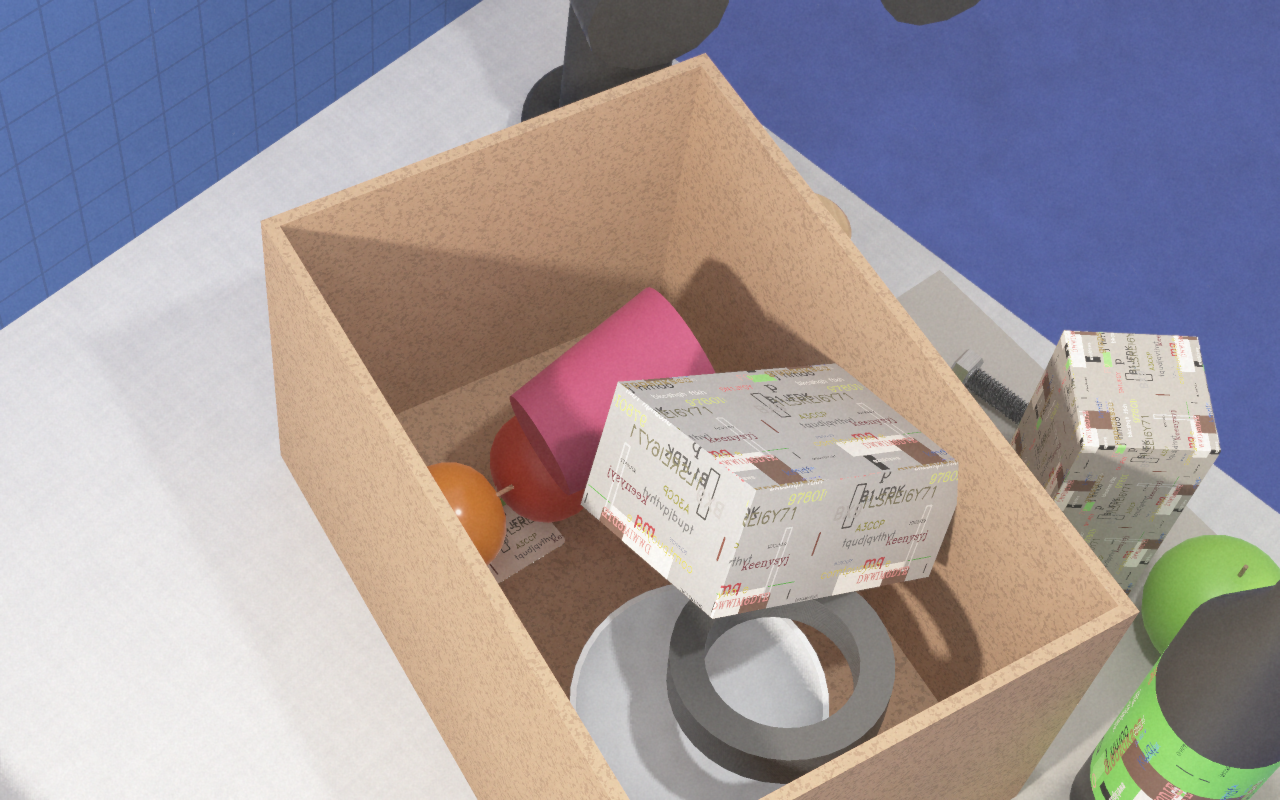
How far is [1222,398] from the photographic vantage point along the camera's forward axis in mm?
2136

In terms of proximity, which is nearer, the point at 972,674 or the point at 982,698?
the point at 982,698

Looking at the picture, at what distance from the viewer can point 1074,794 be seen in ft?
3.620

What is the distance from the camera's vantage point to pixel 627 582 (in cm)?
115.5

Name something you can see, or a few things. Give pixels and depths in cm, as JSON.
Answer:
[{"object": "box", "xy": [770, 486], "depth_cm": 92.0}]

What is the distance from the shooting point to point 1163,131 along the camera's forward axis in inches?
92.04

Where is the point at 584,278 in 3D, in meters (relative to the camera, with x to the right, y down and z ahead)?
(-0.033, -0.072, 1.194)

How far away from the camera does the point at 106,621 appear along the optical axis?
1112 millimetres

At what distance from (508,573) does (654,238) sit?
0.217 meters

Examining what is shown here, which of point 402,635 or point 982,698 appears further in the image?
point 402,635

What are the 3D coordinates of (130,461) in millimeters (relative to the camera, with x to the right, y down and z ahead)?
(-294, 35, 1168)

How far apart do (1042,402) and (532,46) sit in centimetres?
47.9

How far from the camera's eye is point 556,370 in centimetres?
107.6

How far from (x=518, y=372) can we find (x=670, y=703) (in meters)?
0.301

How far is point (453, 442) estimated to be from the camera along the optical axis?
1.194 m

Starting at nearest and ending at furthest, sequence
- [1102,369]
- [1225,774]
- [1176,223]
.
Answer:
[1225,774] → [1102,369] → [1176,223]

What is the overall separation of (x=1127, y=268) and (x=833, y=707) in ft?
3.993

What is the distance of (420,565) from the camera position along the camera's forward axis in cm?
98.5
